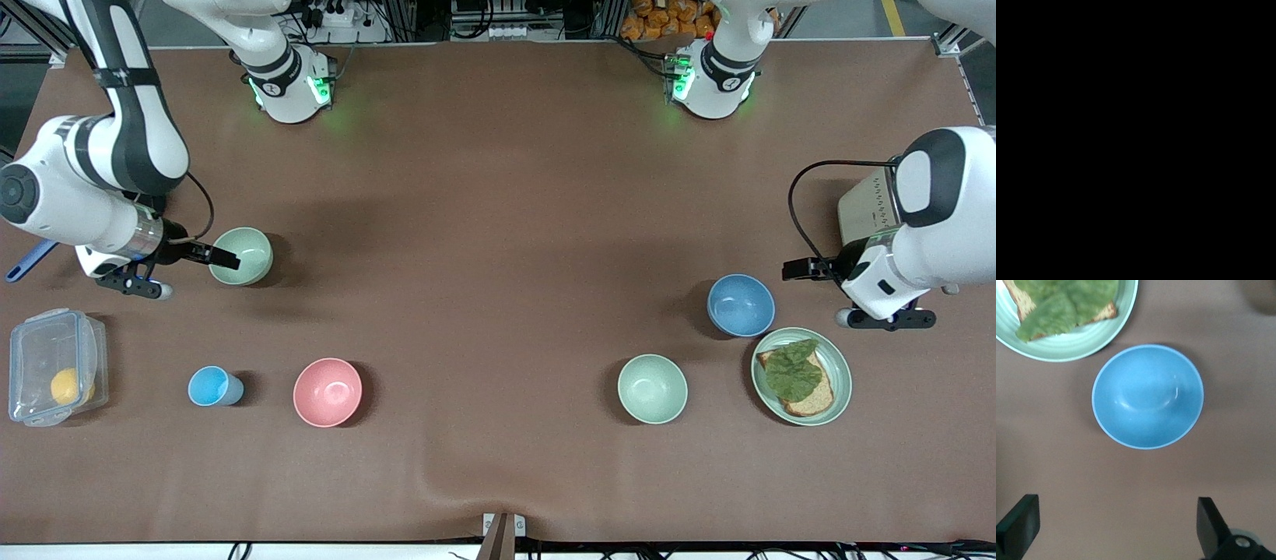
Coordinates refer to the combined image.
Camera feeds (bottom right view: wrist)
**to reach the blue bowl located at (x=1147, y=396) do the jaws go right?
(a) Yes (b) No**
a

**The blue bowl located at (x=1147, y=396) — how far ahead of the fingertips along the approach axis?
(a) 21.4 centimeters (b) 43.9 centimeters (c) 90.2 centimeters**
a

